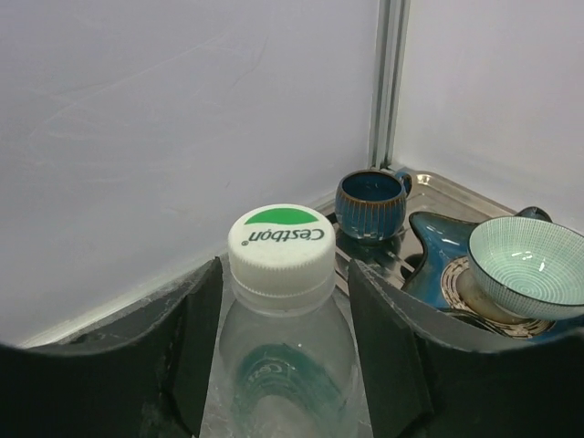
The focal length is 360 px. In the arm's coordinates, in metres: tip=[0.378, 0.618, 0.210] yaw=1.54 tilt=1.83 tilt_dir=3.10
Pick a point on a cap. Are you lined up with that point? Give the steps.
Cap: at (280, 244)
Where the gripper would land if lowered straight down: (285, 269)
Offset right in the image ≈ -0.001 m
Offset up in the image ≈ -0.005 m (as if seen from straight overhead; perspective puts the point's pixel above the landing spot)
Image right, in the arm's axes = (cos(yaw), sin(yaw)) = (cos(1.54), sin(1.54)) = (0.031, 1.000)
Image up, in the arm's axes = (-sin(yaw), cos(yaw)) = (-1.000, 0.031)
Move = offset right * image right + offset up * image up = -0.001 * (0.031, 1.000) + (-0.005) * (-1.000, 0.031) = (0.005, -0.001) m
Target = tip + move = (0.378, 0.618) + (0.005, -0.001) = (0.383, 0.617) m
Length of the move = sqrt(0.005^2 + (-0.001)^2) = 0.005 m
Lined up (within 0.02 m)? 0.005 < 0.02, so yes
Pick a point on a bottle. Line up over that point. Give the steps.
Bottle: at (286, 344)
Where the gripper would land if lowered straight down: (285, 269)
Offset right in the image ≈ 0.000 m
Offset up in the image ≈ -0.022 m
Image right, in the arm's axes = (cos(yaw), sin(yaw)) = (cos(1.54), sin(1.54)) = (0.031, 1.000)
Image up, in the arm's axes = (-sin(yaw), cos(yaw)) = (-1.000, 0.031)
Move = offset right * image right + offset up * image up = 0.000 * (0.031, 1.000) + (-0.022) * (-1.000, 0.031) = (0.022, -0.001) m
Target = tip + move = (0.378, 0.618) + (0.022, -0.001) = (0.400, 0.617) m
Length of the move = sqrt(0.022^2 + (-0.001)^2) = 0.022 m
Lined up before moving (within 0.02 m)? 0.022 >= 0.02, so no
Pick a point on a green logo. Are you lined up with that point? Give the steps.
Green logo: at (285, 214)
Where the gripper would land if lowered straight down: (285, 269)
Offset right in the image ≈ 0.001 m
Offset up in the image ≈ 0.015 m
Image right, in the arm's axes = (cos(yaw), sin(yaw)) = (cos(1.54), sin(1.54)) = (0.031, 1.000)
Image up, in the arm's axes = (-sin(yaw), cos(yaw)) = (-1.000, 0.031)
Move = offset right * image right + offset up * image up = 0.001 * (0.031, 1.000) + 0.015 * (-1.000, 0.031) = (-0.015, 0.001) m
Target = tip + move = (0.378, 0.618) + (-0.015, 0.001) = (0.363, 0.619) m
Length of the move = sqrt((-0.015)^2 + 0.001^2) = 0.015 m
Lined up (within 0.02 m)? 0.015 < 0.02, so yes
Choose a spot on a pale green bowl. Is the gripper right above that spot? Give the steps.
Pale green bowl: at (526, 262)
Where the gripper would land if lowered straight down: (285, 269)
Offset right in the image ≈ 0.219 m
Offset up in the image ≈ 0.138 m
Image right, in the arm's axes = (cos(yaw), sin(yaw)) = (cos(1.54), sin(1.54)) = (0.031, 1.000)
Image up, in the arm's axes = (-sin(yaw), cos(yaw)) = (-1.000, 0.031)
Move = offset right * image right + offset up * image up = 0.219 * (0.031, 1.000) + 0.138 * (-1.000, 0.031) = (-0.131, 0.223) m
Target = tip + move = (0.378, 0.618) + (-0.131, 0.223) = (0.247, 0.841) m
Length of the move = sqrt((-0.131)^2 + 0.223^2) = 0.259 m
Lined up (within 0.02 m)? 0.259 >= 0.02, so no
